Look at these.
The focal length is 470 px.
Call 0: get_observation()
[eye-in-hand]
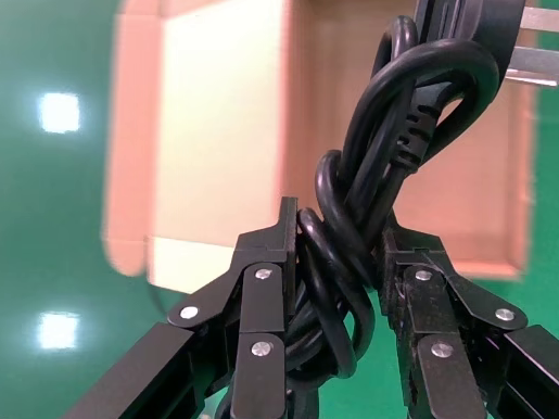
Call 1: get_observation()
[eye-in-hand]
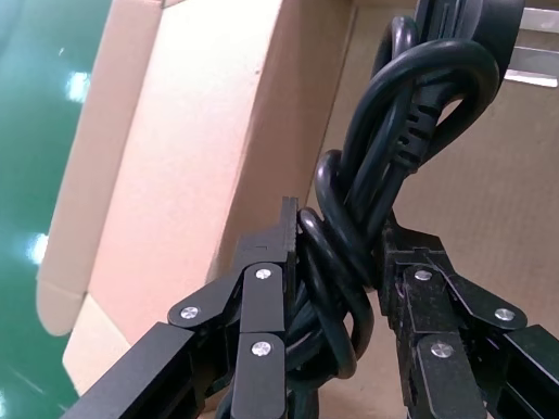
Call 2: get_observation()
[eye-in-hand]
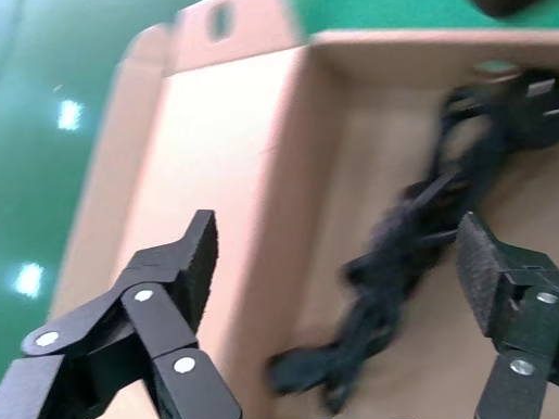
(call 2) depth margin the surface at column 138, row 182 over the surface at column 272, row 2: 0.084 metres
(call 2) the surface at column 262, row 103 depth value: 0.264 metres
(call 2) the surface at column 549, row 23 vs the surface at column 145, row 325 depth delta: 0.133 metres
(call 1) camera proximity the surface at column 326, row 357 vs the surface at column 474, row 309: the surface at column 474, row 309
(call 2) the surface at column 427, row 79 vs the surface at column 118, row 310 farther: the surface at column 427, row 79
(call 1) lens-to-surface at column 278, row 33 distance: 0.231 metres
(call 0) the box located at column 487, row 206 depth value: 0.360 metres
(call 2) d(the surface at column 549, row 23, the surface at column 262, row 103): 0.157 metres
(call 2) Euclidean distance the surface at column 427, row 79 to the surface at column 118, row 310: 0.207 metres
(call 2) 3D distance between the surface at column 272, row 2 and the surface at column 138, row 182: 0.165 metres
